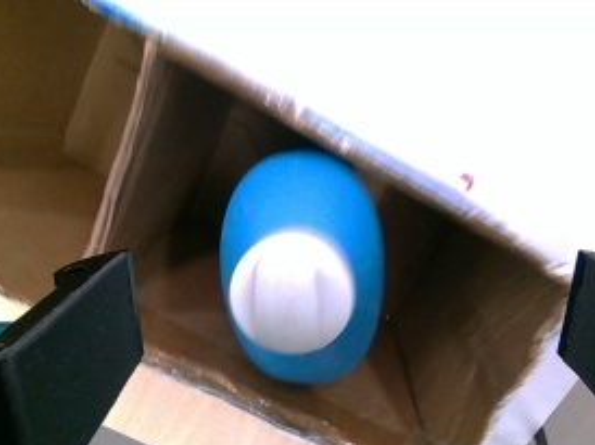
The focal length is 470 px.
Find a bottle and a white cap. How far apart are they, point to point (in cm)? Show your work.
Bottle: pixel (289, 333), depth ≈ 12.6 cm
White cap: pixel (289, 287), depth ≈ 12.1 cm
Offset across the image ≈ 1.3 cm
Depth offset = 12.6 − 12.1 = 0.5 cm
Straight-line distance = √(offset across the image² + depth offset²) = √(1.3² + 0.5²) = 1.4 cm
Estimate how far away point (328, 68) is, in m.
0.28
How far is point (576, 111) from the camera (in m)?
0.28
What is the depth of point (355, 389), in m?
0.22
